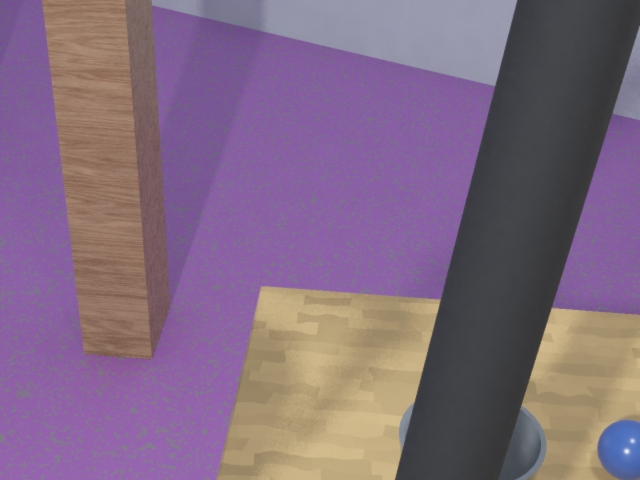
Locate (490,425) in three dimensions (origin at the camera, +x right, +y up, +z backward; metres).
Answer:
(0.064, -0.069, -0.425)

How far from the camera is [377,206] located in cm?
276.5

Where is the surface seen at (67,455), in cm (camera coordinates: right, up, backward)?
(-45.4, -38.8, -204.2)

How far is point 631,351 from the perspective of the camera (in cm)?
86.3

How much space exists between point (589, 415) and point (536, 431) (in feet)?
0.595

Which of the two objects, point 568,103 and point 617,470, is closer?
point 568,103

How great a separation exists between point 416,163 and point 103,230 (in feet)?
3.546

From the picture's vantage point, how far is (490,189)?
1.268ft

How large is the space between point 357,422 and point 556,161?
0.448m

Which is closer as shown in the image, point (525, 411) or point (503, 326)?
point (503, 326)

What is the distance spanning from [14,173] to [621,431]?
2.344 metres

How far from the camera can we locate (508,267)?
0.392 m

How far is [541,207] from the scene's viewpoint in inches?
15.00

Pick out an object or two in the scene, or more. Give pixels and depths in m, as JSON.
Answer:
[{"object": "ball", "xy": [621, 449], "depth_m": 0.729}]

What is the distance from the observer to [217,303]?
95.52 inches

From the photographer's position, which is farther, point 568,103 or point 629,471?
point 629,471

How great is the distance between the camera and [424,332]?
2.876 feet

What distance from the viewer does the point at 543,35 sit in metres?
0.357
